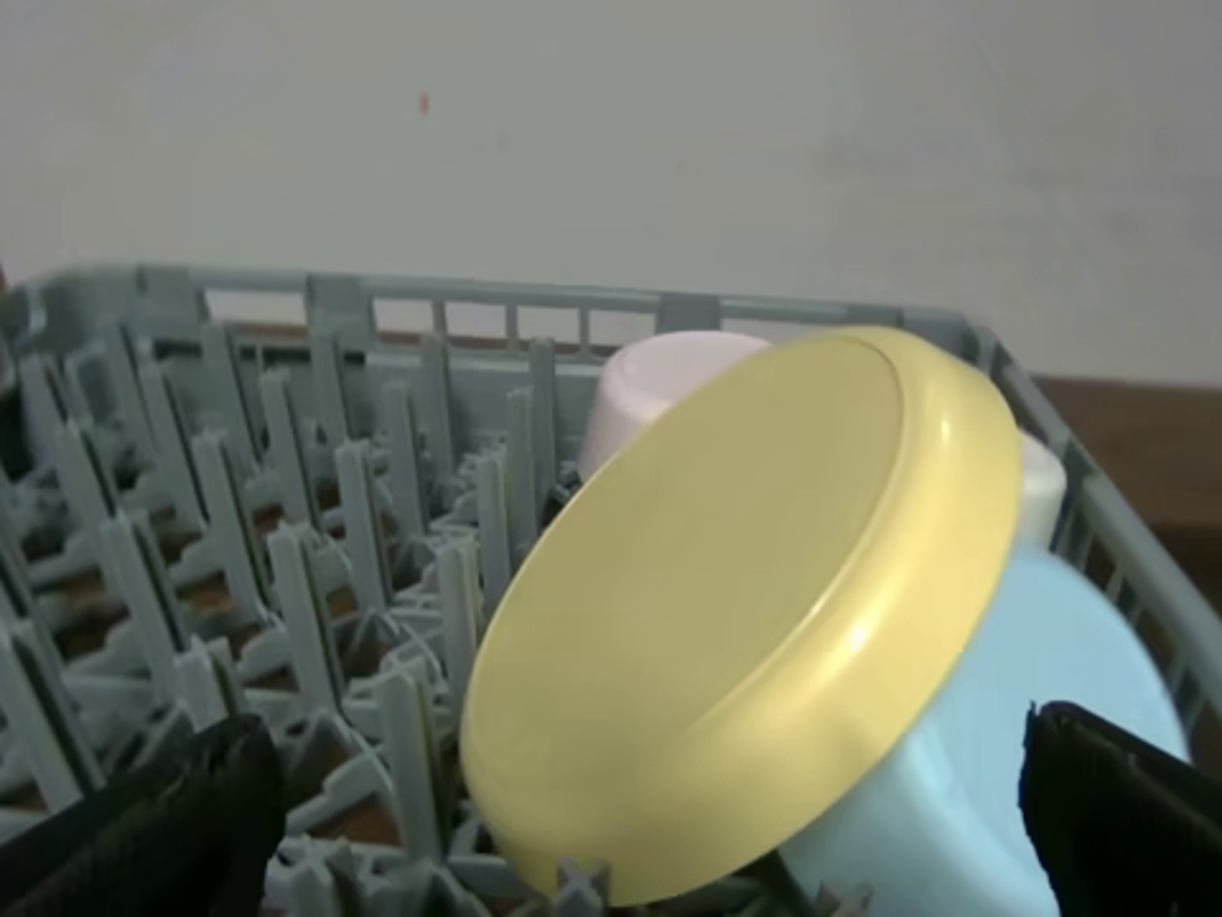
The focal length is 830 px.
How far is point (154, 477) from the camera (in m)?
0.407
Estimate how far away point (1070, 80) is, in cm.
51.3
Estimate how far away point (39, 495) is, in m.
0.389
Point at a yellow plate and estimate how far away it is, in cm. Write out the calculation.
Position in the image: (747, 599)
Edges: (502, 852), (979, 375)
Size in the image = √((979 − 502)² + (852 − 375)²) = 675 px
True size ≈ 16.2 cm
Depth = focal length × true size ÷ size in the image = 830 × 16.2 ÷ 675 = 19.9 cm
